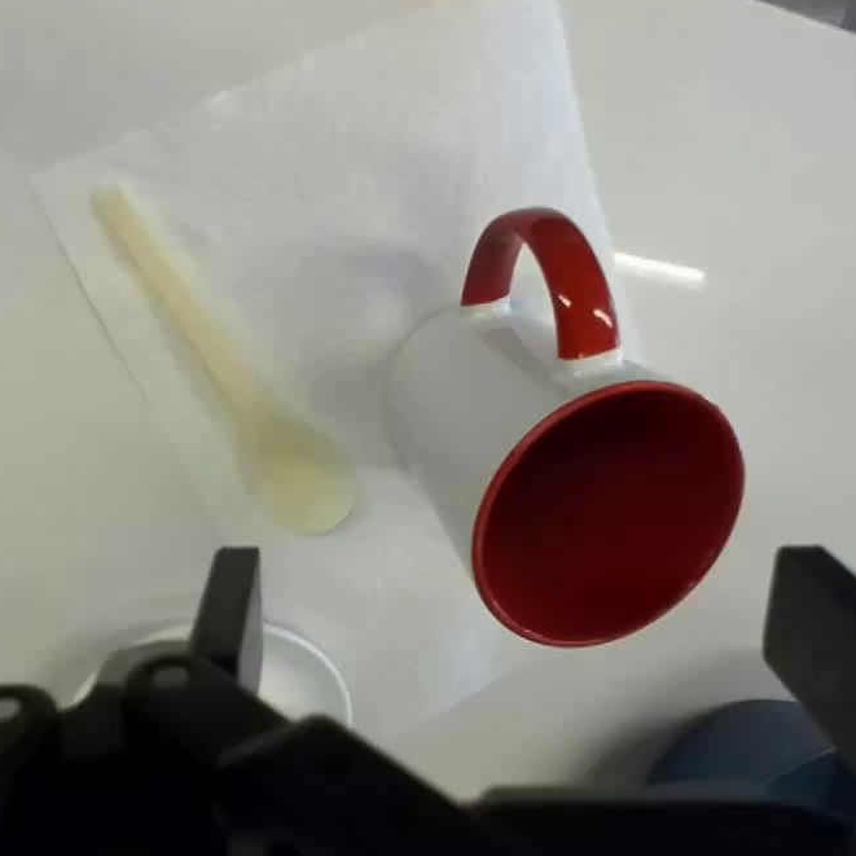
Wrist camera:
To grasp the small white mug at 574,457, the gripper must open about 7.5 centimetres.
